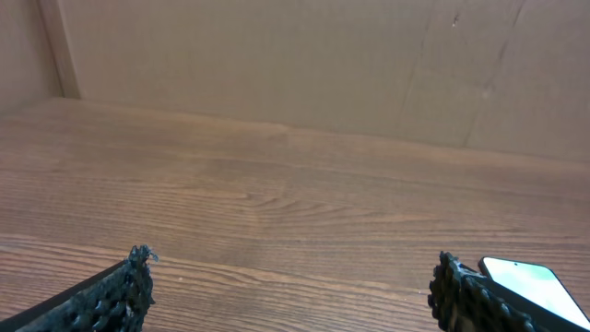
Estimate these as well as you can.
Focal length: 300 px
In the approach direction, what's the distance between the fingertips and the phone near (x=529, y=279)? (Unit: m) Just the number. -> 0.159
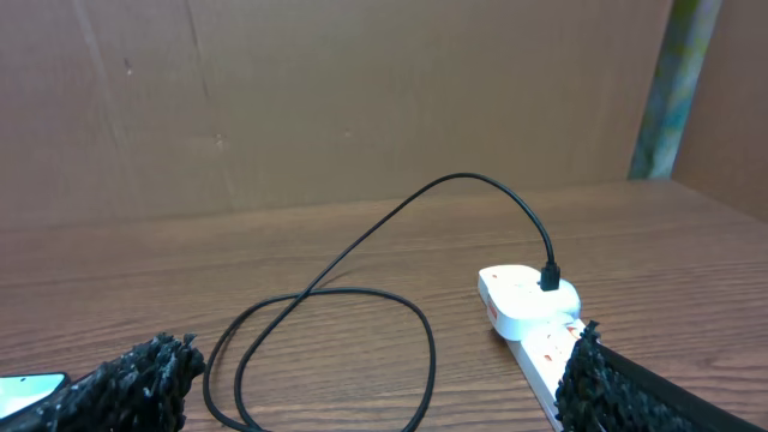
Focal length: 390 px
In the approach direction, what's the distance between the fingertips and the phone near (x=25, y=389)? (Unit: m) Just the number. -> 0.151
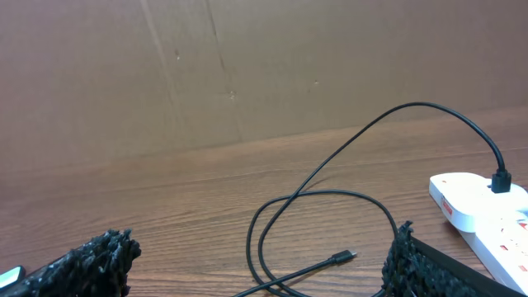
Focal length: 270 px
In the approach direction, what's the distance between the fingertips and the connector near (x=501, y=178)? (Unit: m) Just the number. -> 0.151
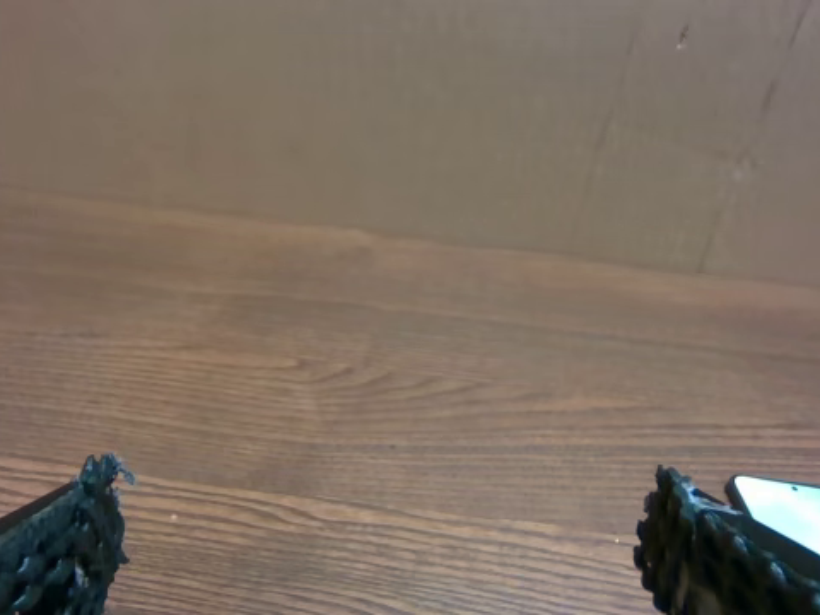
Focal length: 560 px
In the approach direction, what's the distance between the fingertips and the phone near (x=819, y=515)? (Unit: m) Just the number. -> 0.160
